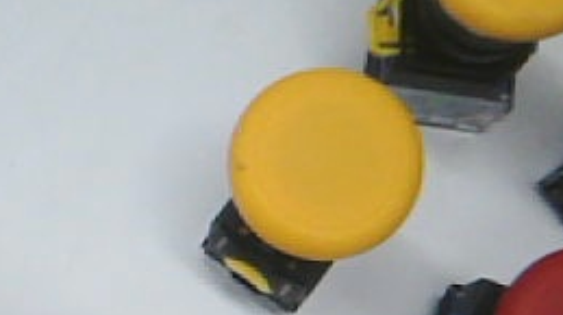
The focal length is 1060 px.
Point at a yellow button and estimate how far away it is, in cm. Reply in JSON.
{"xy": [324, 144], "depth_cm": 20.8}
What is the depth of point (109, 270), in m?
0.28
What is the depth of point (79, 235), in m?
0.28
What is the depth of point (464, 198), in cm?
28.4
